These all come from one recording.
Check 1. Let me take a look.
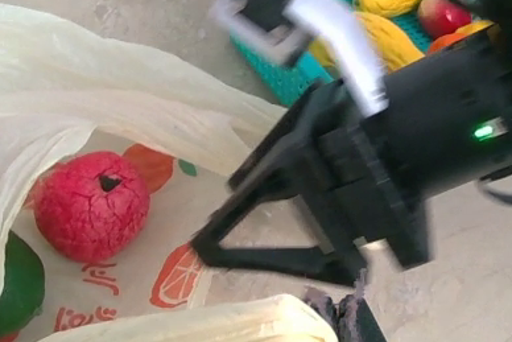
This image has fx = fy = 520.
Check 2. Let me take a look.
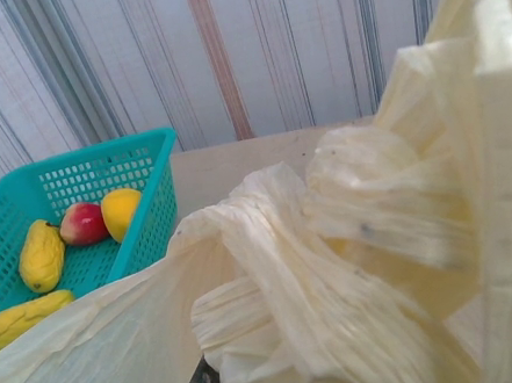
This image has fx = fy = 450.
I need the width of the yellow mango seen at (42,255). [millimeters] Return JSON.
{"result_mm": 52}
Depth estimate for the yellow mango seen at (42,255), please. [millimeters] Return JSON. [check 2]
{"result_mm": 538}
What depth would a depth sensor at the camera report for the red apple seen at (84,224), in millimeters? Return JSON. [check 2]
{"result_mm": 573}
